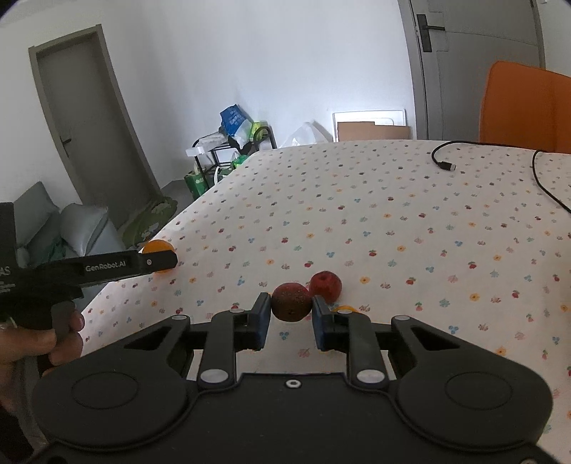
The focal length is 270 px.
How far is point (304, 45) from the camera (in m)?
1.34
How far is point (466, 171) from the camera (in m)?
0.30
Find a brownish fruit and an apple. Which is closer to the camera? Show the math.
Brownish fruit: pixel (291, 302), depth: about 13.2 cm
Apple: pixel (326, 285), depth: about 18.8 cm
Depths: 13.2 < 18.8
Closer: brownish fruit
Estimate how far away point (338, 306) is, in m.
0.19
